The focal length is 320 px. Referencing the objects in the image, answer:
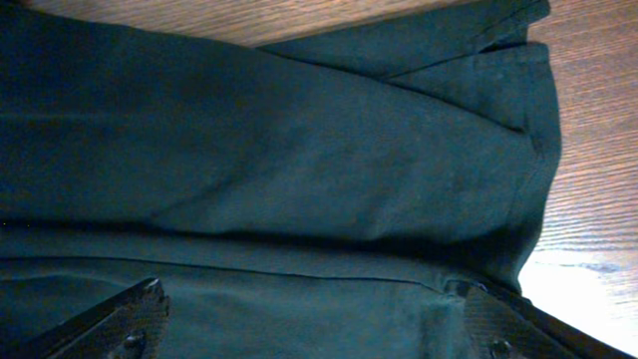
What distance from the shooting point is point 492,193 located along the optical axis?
20.3cm

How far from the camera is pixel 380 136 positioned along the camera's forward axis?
20.5 centimetres

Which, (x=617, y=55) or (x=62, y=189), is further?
(x=62, y=189)

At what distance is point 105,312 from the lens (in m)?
0.070

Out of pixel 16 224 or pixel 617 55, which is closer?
pixel 617 55

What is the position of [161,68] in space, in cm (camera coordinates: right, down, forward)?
(-10.0, -7.2, 21.0)

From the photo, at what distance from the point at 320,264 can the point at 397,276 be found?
4.8cm

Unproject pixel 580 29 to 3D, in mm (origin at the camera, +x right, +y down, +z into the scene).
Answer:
(161, -90, 194)

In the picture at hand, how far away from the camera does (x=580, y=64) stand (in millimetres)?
196

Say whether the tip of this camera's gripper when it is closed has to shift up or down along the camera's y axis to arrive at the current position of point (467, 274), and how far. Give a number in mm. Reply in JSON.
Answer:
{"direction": "down", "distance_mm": 23}

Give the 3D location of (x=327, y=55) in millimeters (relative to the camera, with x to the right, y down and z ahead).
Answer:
(7, -77, 203)

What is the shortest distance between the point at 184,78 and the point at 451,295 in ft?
0.710

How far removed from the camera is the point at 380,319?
0.209 m

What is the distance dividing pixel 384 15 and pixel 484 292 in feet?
0.575

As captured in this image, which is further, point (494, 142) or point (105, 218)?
point (105, 218)

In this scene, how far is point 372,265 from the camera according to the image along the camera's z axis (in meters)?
0.203

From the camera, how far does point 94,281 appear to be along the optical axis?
0.218 m

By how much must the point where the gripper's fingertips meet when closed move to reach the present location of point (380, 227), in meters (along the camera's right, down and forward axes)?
(0.042, -0.003, 0.114)

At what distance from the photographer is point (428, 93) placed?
0.202 m

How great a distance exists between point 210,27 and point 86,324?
0.631 ft

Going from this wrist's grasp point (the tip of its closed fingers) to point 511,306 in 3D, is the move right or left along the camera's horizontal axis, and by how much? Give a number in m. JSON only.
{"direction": "right", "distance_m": 0.046}

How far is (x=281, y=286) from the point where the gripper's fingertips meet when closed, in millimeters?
121

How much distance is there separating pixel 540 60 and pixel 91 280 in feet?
1.058

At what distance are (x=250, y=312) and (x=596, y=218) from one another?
0.754ft

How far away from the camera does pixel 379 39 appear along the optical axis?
0.655 ft
